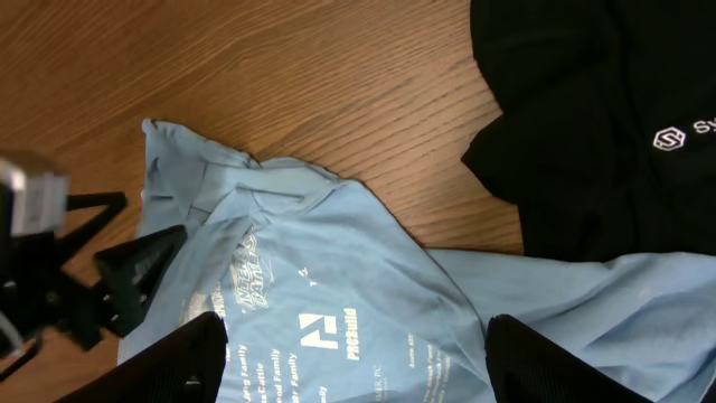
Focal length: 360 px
Moving the shirt @ x=358, y=301 over to the black garment @ x=605, y=123 requires a horizontal shift in the frame to the right.
best vertical move in the frame to get closer to the black garment @ x=605, y=123: up
